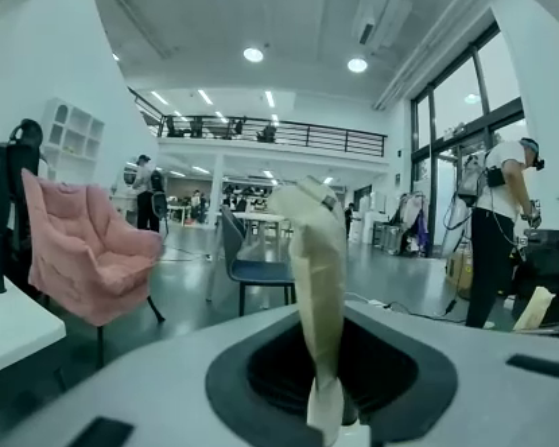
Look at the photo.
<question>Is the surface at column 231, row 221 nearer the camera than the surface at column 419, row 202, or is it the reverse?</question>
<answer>The surface at column 231, row 221.</answer>
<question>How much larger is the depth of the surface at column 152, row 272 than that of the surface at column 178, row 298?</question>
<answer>About 0.49 m.</answer>
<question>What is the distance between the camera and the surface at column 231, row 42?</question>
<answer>About 4.75 m.</answer>
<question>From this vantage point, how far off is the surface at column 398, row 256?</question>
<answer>About 3.98 m.</answer>
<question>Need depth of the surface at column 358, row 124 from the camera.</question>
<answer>About 5.85 m.</answer>
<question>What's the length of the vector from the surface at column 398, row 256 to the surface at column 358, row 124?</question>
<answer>About 4.47 m.</answer>
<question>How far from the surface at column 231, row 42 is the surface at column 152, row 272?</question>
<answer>About 6.39 m.</answer>
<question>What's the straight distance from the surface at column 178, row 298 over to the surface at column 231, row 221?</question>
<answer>About 1.04 m.</answer>
